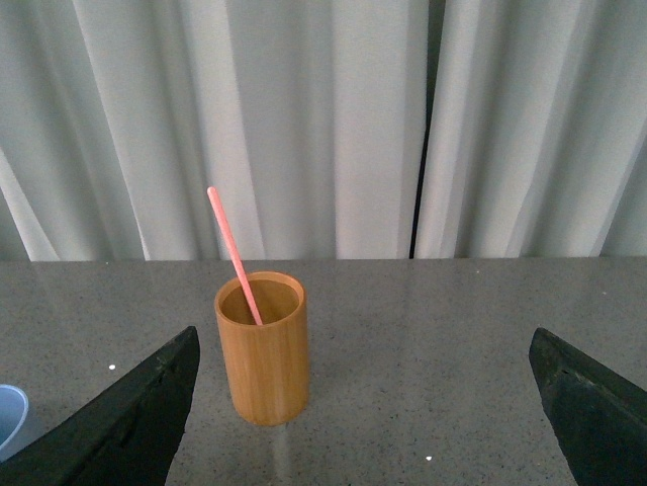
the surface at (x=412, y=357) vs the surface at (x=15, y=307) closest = The surface at (x=412, y=357)
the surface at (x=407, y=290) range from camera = 58.0 cm
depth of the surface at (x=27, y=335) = 51.0 cm
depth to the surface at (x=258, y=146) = 55.0 cm
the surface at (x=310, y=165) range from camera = 60.4 cm
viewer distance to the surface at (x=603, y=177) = 58.2 cm
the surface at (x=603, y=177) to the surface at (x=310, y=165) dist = 42.8 cm
